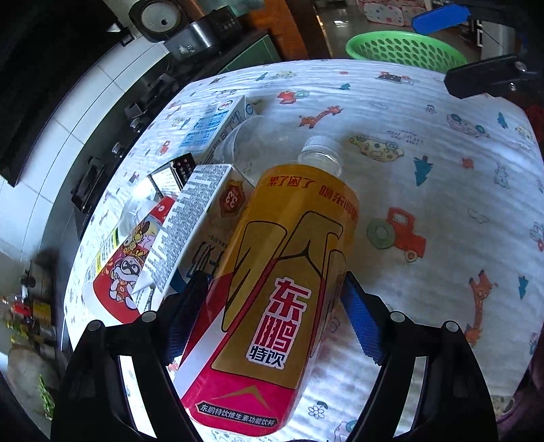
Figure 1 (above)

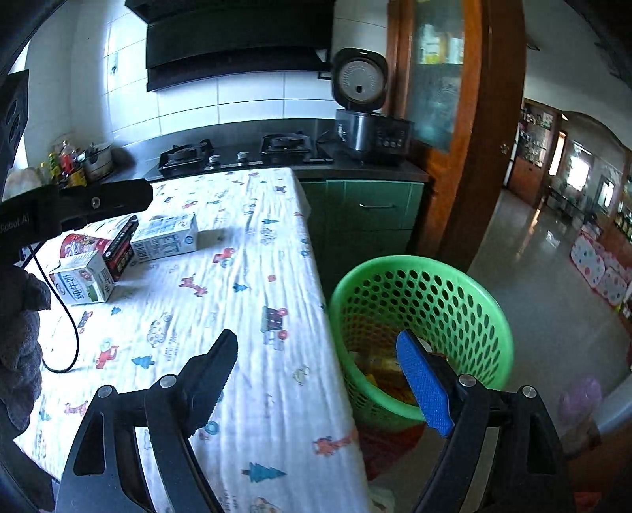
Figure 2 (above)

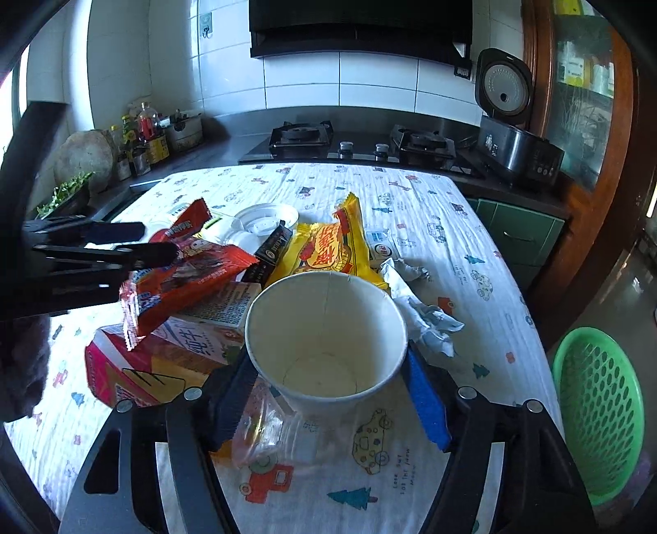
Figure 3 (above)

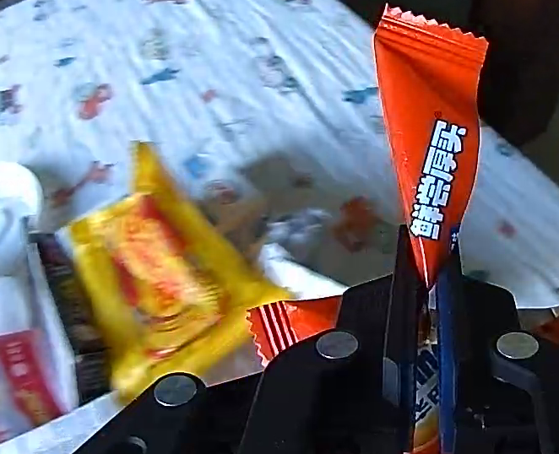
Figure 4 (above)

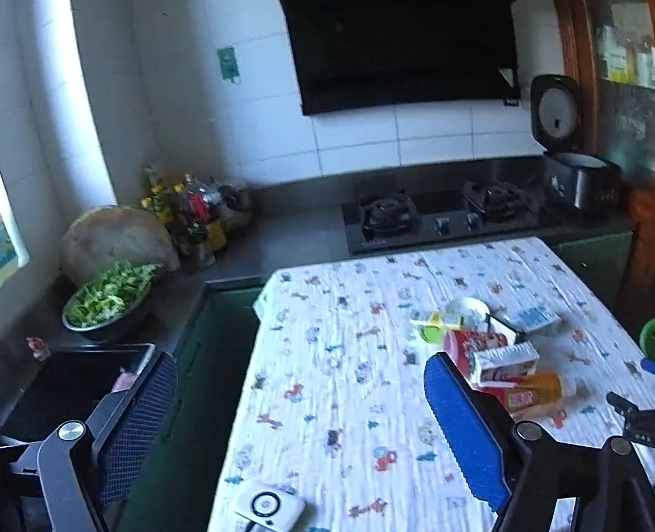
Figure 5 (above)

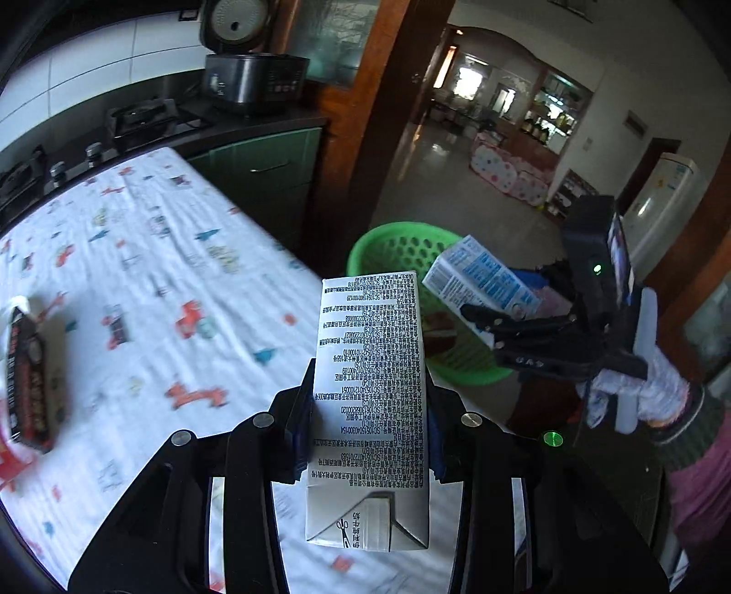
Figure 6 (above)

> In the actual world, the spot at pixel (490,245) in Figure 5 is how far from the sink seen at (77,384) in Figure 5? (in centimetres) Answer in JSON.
{"value_cm": 117.6}
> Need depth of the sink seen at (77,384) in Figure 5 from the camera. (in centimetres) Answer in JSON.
{"value_cm": 72.2}
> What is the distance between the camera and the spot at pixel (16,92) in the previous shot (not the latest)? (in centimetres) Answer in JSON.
{"value_cm": 71.5}
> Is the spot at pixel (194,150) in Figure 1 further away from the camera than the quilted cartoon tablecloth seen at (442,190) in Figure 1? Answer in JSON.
{"value": true}
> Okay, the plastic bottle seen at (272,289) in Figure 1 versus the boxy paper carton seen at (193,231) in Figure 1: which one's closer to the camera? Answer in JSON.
{"value": "plastic bottle"}
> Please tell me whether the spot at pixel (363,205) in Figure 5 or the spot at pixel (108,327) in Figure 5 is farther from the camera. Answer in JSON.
{"value": "spot at pixel (363,205) in Figure 5"}
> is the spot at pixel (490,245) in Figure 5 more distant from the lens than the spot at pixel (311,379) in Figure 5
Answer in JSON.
{"value": true}
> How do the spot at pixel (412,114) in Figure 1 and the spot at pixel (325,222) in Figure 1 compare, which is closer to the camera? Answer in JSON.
{"value": "spot at pixel (325,222) in Figure 1"}
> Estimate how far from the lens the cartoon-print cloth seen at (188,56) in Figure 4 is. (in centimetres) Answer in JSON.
{"value_cm": 42.0}
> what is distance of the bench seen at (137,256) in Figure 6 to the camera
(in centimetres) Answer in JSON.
{"value_cm": 22.9}
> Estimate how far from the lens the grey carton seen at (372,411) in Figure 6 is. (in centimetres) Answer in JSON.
{"value_cm": 8.6}
